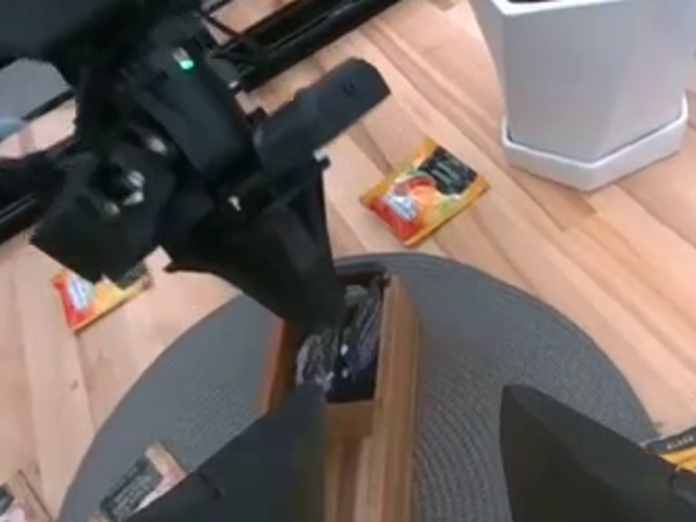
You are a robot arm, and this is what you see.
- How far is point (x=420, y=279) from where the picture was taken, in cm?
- The distance between the lens and point (x=420, y=279) is 45.6 cm.
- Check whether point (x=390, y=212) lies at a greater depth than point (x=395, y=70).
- No.
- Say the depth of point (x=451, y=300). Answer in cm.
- The range from the camera to point (x=451, y=300) is 43.6 cm.
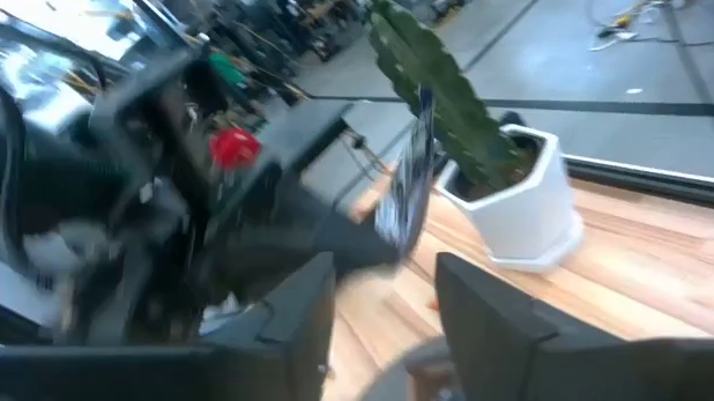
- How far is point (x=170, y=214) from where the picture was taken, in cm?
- The distance between the lens and point (x=170, y=214) is 18.2 cm.
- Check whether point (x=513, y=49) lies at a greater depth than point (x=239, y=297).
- Yes.
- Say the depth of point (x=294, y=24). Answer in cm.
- The range from the camera to point (x=294, y=24) is 558.2 cm.
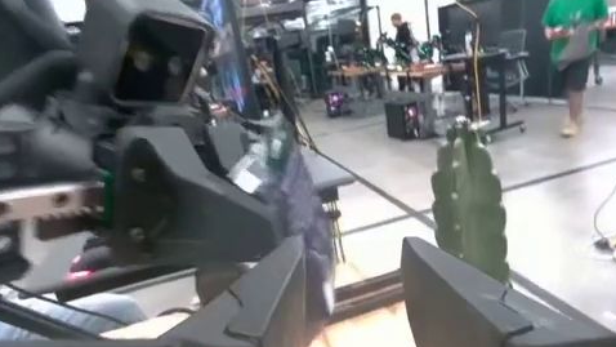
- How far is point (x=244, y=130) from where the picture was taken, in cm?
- The distance between the lens and point (x=244, y=130) is 21.6 cm.
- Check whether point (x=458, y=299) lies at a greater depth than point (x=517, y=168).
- No.
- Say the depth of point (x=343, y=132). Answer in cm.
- The range from the camera to point (x=343, y=132) is 585.7 cm.
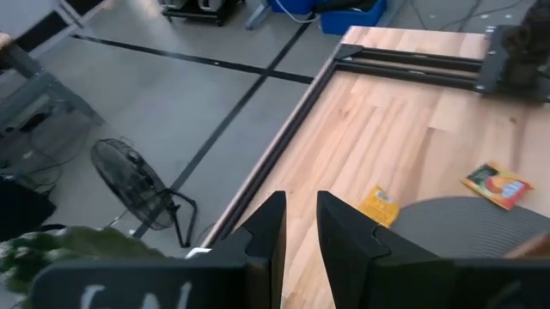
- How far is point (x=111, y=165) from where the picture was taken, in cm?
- The distance between the lens and point (x=111, y=165) is 133.5 cm.
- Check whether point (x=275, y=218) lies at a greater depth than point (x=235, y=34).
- No.
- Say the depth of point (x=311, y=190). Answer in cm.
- The range from the camera to point (x=311, y=190) is 53.5 cm.
